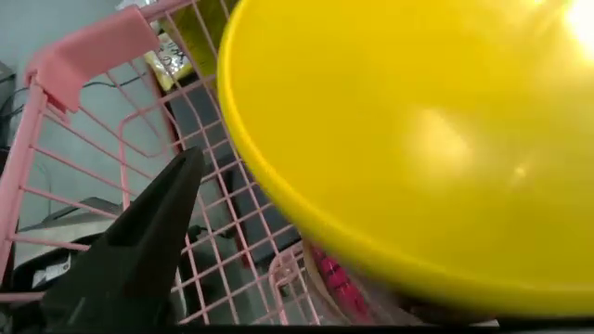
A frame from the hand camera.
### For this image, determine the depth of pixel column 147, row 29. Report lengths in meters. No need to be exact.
0.22 m

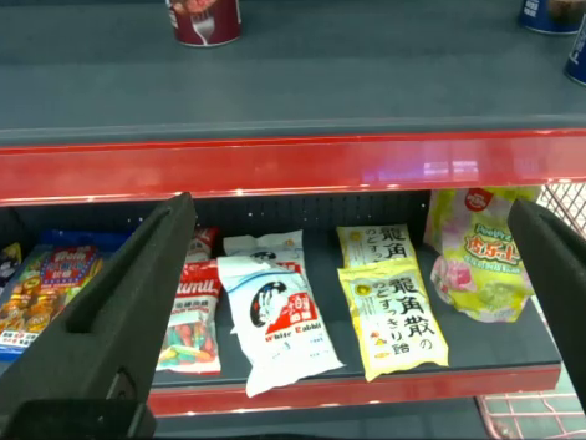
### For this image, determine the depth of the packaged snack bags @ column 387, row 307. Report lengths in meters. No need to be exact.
0.61 m

